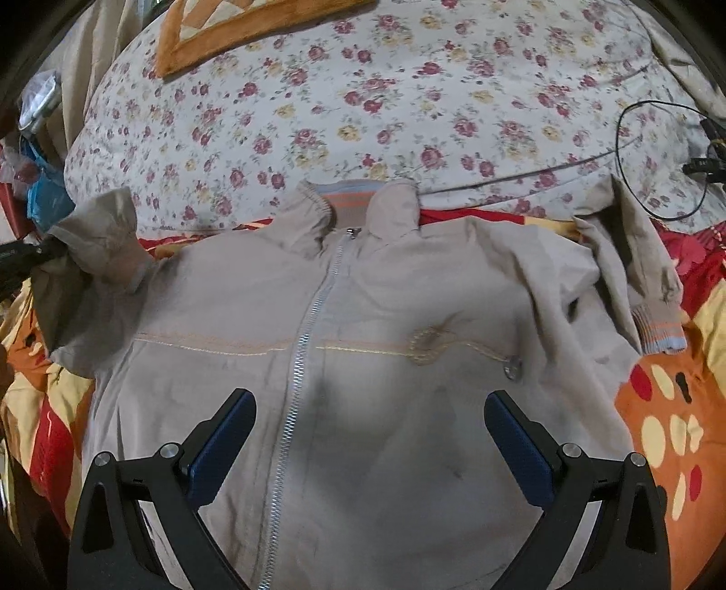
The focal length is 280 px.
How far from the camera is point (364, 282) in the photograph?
0.232 meters

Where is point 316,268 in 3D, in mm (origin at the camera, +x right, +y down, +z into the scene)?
(-48, -38, 251)

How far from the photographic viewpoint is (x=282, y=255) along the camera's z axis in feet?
0.878

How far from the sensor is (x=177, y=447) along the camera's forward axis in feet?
0.207

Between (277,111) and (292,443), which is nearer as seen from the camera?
(292,443)

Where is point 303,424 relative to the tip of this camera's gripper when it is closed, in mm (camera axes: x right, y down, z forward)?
(-39, 30, 22)

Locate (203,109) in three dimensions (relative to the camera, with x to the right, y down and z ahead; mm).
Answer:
(-256, -314, 294)

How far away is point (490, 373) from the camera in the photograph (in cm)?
14.3

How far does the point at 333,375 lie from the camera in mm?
172

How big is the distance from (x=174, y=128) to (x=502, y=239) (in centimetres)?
51.4

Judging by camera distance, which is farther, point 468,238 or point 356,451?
point 468,238

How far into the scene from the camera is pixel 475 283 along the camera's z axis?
0.202 meters

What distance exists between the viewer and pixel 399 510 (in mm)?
110

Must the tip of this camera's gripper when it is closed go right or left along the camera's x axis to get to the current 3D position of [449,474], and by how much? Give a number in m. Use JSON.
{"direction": "right", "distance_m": 0.040}

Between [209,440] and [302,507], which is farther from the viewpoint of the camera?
[302,507]

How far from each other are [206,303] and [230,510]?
0.186 m

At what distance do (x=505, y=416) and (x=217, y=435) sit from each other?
0.100 m

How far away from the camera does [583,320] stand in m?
0.156

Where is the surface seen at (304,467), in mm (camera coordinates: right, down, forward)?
(-35, 85, 133)

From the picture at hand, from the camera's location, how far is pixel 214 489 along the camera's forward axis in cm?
6.4

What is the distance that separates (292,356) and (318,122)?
0.284m

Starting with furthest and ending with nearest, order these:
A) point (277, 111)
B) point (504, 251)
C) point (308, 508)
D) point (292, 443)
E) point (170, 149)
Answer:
point (170, 149), point (277, 111), point (504, 251), point (292, 443), point (308, 508)

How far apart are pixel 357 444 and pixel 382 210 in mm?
204

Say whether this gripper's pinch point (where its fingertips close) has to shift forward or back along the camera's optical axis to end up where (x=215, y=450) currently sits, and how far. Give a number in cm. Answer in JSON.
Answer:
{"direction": "back", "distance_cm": 5.8}

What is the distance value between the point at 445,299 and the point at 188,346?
21.3 cm

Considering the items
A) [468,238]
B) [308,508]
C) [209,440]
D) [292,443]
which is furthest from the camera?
[468,238]

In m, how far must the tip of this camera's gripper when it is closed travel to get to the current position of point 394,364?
0.044
